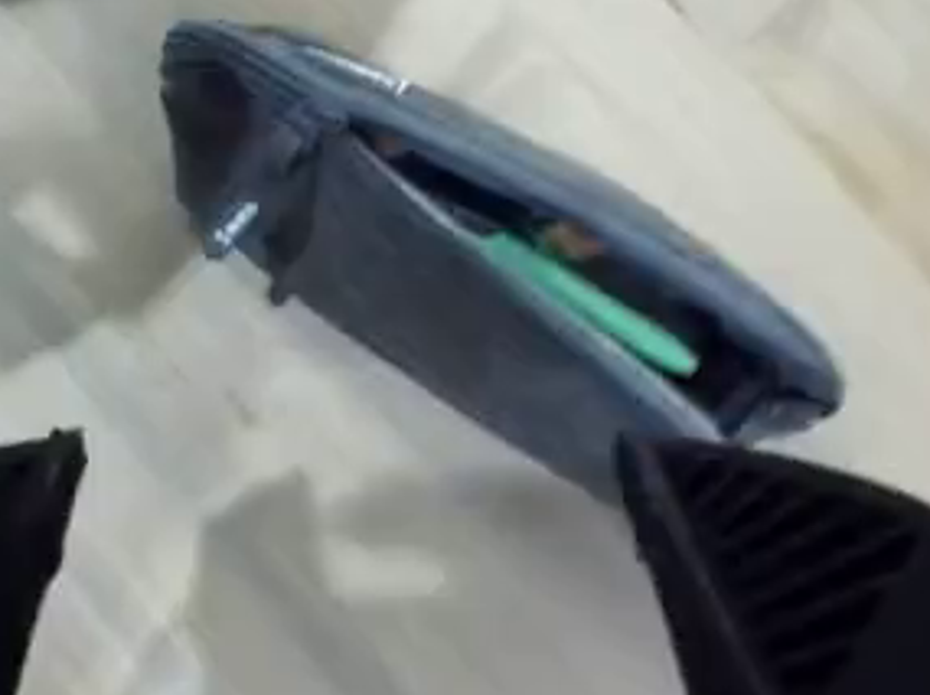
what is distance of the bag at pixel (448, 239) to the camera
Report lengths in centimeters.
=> 33.6
